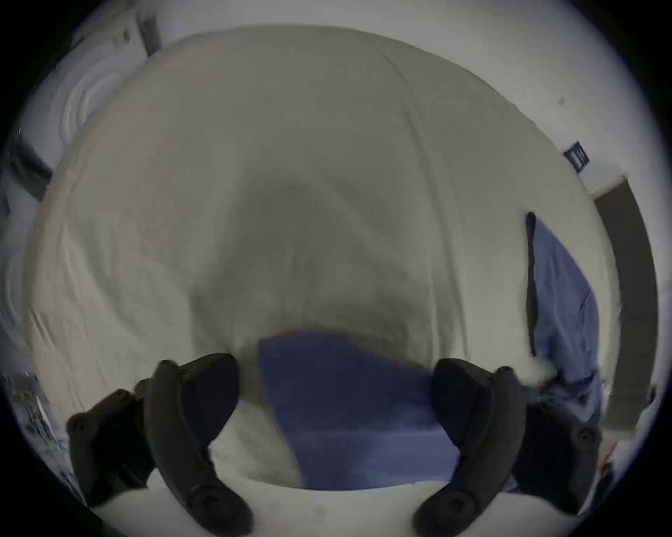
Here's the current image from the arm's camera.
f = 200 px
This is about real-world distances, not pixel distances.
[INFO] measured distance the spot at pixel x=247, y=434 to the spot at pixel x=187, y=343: 5.7 cm
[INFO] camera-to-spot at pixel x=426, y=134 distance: 13.3 cm
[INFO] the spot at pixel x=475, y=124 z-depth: 16.1 cm
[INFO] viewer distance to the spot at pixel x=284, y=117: 11.5 cm
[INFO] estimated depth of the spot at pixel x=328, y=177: 10.8 cm
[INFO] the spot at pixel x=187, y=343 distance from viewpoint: 7.9 cm
